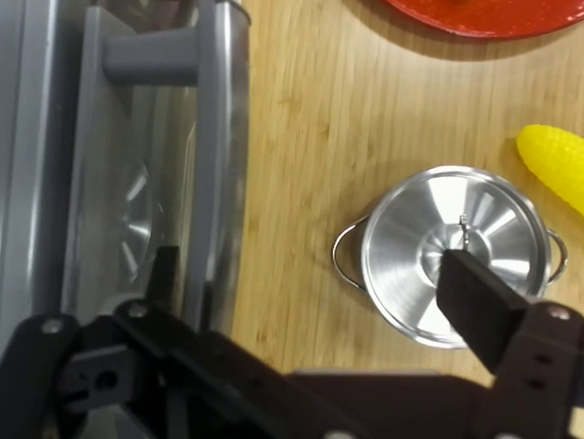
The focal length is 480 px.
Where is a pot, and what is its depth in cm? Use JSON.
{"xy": [410, 257], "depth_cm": 31.8}
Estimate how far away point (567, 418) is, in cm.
7.5
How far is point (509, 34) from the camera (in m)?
0.352
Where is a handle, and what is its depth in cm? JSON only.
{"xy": [218, 166], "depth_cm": 13.0}
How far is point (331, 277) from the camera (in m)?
0.386
